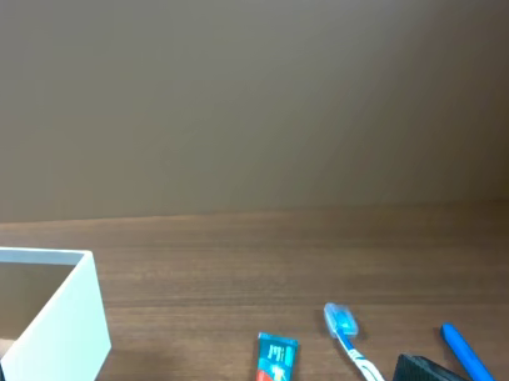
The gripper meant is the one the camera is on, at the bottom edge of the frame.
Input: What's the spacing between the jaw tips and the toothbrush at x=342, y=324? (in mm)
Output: 308mm.
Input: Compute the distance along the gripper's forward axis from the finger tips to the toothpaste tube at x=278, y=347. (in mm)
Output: 201mm.
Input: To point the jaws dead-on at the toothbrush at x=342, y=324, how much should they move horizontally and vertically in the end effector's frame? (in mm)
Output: 121mm right, 168mm down.
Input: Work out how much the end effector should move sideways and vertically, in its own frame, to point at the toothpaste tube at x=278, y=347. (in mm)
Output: 58mm right, 170mm down.
